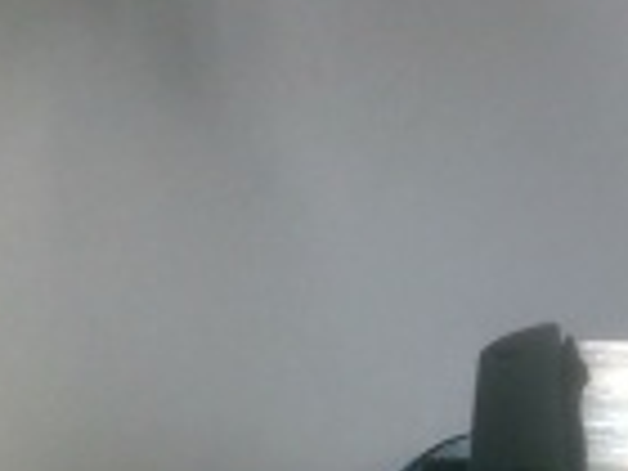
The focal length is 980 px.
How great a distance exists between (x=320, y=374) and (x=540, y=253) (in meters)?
0.05

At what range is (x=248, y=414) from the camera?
7.04 inches

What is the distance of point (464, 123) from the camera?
21.7cm

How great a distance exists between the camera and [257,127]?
8.82 inches

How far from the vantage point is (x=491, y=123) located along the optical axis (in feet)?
0.71

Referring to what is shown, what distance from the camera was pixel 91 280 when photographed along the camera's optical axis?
0.666 feet

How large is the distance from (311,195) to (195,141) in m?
0.03

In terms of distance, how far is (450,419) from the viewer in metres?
0.17

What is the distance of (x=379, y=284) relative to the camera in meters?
0.19

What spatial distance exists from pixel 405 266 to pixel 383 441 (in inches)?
1.52

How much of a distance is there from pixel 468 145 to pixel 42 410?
0.10m

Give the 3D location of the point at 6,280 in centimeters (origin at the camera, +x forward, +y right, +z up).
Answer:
(20.6, -5.8, -1.0)

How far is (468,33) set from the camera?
0.24 m

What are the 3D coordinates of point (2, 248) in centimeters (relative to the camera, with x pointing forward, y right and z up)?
(21.1, -6.0, -0.4)

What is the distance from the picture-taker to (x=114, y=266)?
204 mm

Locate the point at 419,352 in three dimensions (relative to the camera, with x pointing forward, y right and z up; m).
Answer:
(0.182, 0.020, -0.022)

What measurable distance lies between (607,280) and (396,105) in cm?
6.5

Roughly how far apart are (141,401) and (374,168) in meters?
0.07
